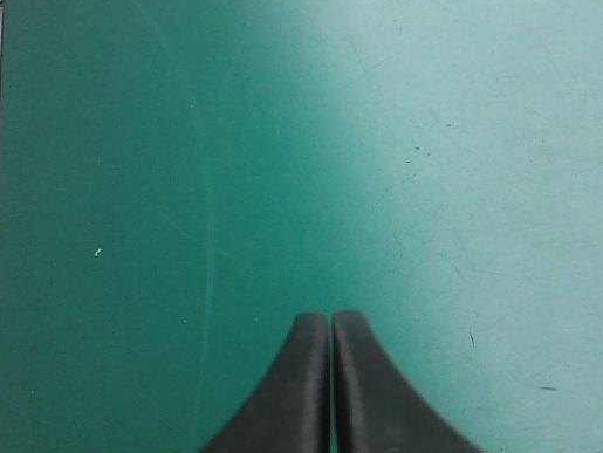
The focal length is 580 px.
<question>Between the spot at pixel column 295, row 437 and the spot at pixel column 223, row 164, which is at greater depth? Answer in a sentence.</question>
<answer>My answer is the spot at pixel column 223, row 164.</answer>
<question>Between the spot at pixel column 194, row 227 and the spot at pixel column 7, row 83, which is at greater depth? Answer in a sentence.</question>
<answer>My answer is the spot at pixel column 7, row 83.</answer>
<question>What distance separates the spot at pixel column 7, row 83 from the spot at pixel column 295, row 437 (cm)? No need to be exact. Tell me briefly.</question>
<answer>~60 cm</answer>
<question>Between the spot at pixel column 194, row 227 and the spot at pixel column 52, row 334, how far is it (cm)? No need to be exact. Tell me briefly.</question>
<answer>Best guess: 13 cm.</answer>
